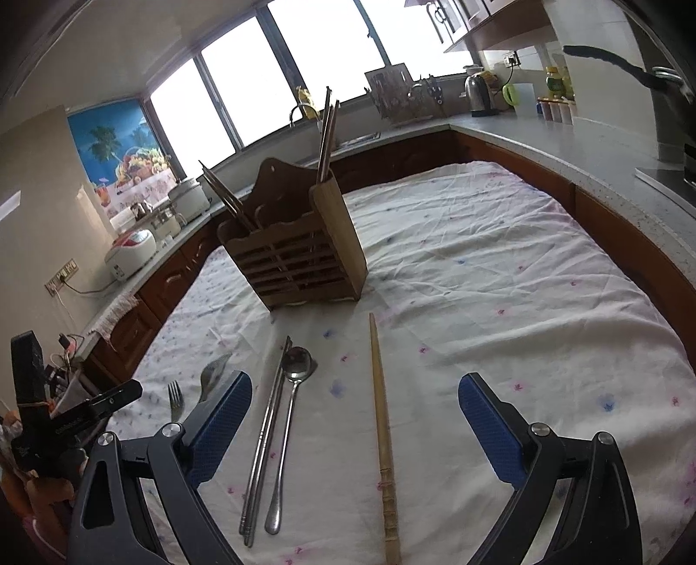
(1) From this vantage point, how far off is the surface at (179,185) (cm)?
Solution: 150.8
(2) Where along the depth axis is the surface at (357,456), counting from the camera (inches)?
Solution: 6.8
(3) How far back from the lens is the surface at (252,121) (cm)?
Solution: 168.4
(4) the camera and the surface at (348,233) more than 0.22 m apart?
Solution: Yes
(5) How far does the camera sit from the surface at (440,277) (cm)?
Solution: 29.1
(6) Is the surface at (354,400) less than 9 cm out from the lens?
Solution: No
